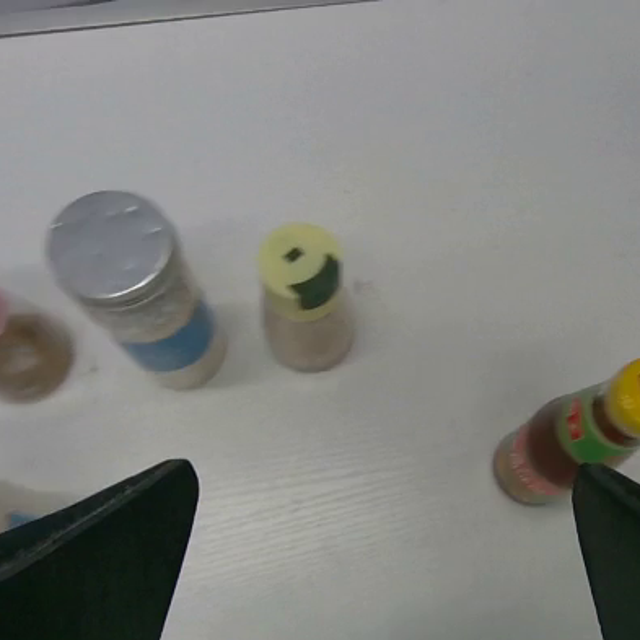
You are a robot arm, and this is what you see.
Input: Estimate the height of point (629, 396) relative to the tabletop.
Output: It's 7.3 inches up.
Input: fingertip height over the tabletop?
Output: I'd estimate 10.9 inches.
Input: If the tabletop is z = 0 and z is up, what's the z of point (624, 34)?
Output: Its height is 0.0 inches.
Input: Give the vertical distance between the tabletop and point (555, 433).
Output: Its height is 5.0 inches.
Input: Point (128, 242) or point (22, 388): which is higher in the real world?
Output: Point (128, 242) is higher.
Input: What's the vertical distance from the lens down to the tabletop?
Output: The camera is at 16.7 inches.
